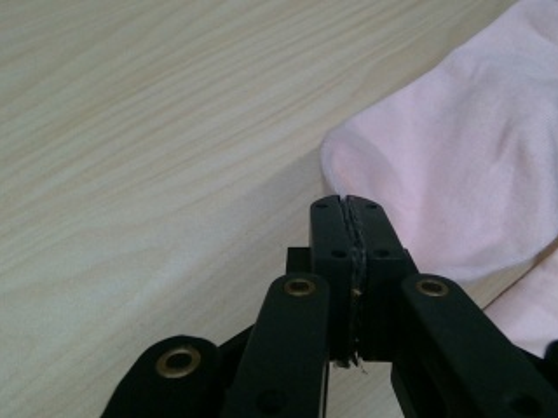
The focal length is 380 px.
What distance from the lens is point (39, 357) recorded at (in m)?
0.145

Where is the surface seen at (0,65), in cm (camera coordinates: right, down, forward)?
(-13.9, -7.2, 20.1)

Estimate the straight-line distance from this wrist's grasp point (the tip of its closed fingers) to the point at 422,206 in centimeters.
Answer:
3.2

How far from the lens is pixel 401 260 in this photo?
0.244 ft

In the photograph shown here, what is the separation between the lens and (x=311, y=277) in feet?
0.240

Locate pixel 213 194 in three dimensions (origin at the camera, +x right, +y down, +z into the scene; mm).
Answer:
(-29, -7, 172)

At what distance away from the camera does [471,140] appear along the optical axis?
0.127m

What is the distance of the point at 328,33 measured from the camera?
0.214 m

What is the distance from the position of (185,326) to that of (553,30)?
18.7 centimetres

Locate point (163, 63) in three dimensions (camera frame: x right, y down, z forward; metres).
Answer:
(-0.060, -0.076, 0.203)

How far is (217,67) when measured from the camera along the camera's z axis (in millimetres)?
202

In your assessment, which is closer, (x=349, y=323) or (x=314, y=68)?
(x=349, y=323)

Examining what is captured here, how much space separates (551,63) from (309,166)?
0.351 feet

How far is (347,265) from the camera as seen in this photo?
76 mm

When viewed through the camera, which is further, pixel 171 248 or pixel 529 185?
pixel 171 248

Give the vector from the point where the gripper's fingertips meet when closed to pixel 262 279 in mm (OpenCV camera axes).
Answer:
(-26, 21, 44)

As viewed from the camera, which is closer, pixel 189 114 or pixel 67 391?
pixel 67 391

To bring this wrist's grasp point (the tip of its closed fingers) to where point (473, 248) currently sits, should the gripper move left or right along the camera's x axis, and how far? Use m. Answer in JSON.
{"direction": "right", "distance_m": 0.043}

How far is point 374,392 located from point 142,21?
0.219 m

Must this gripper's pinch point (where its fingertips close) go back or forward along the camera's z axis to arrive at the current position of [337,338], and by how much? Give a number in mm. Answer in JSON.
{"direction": "back", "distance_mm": 35}

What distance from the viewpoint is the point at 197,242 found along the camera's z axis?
163 mm

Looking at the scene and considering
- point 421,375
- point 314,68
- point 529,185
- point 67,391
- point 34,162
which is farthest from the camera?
point 314,68

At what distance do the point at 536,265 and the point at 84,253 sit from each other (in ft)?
0.634

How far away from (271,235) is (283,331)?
10.3 centimetres

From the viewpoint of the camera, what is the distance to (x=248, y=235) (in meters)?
0.164

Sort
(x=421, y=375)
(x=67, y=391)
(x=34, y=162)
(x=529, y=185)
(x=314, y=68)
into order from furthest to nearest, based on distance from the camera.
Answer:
(x=314, y=68) > (x=34, y=162) > (x=67, y=391) > (x=529, y=185) > (x=421, y=375)

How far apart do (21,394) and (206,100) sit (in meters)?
0.142
